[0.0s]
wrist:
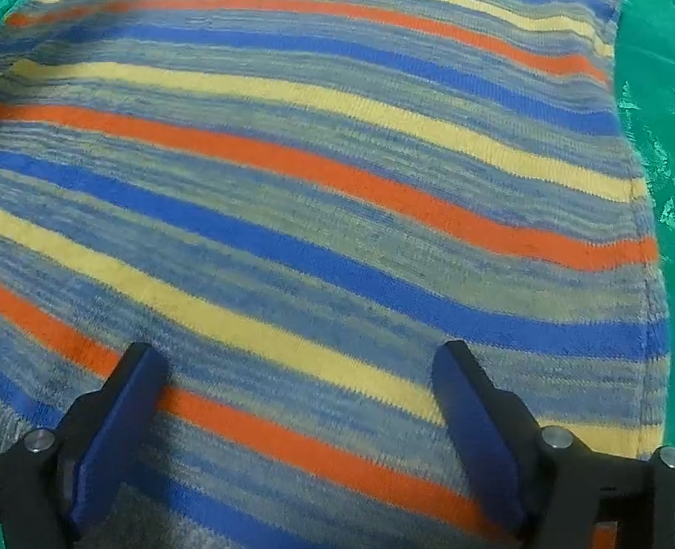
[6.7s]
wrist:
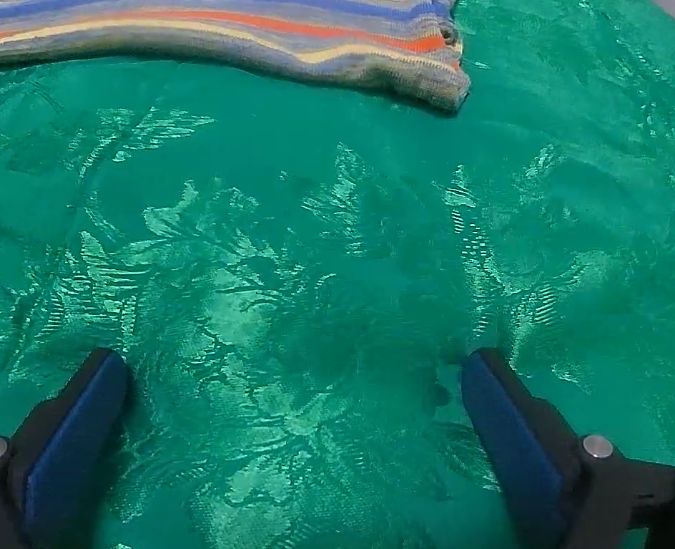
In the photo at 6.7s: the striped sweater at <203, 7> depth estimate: 18 cm
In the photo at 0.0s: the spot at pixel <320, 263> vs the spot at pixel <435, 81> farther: The spot at pixel <435, 81>
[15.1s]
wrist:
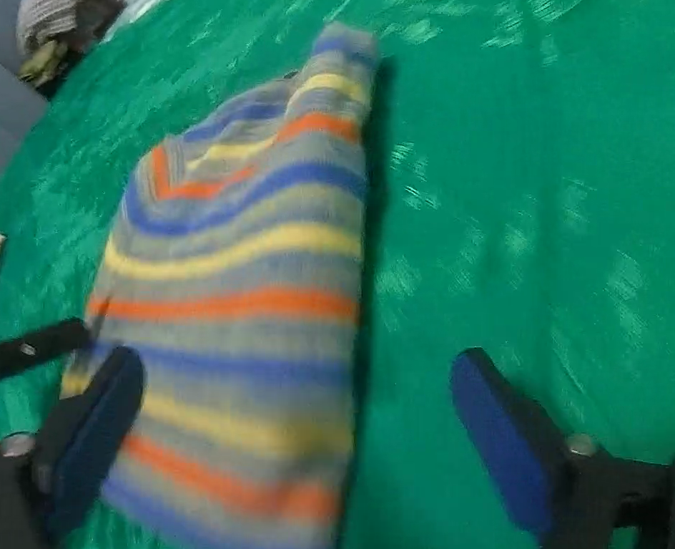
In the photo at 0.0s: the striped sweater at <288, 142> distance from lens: 13 cm
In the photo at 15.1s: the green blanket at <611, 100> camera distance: 15 cm
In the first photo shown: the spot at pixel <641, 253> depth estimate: 11 cm
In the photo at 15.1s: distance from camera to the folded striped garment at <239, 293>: 19 cm
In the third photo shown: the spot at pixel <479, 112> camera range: 19 cm
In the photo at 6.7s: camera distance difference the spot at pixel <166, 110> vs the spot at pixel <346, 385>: 4 cm
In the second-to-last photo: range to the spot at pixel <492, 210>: 13 cm
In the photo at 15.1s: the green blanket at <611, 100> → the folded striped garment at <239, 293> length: 19 cm
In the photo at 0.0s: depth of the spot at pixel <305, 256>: 11 cm
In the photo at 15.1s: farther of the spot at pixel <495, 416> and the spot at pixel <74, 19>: The spot at pixel <74, 19>
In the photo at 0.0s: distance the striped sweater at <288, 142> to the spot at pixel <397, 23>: 7 cm
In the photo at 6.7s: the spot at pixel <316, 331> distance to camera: 10 cm
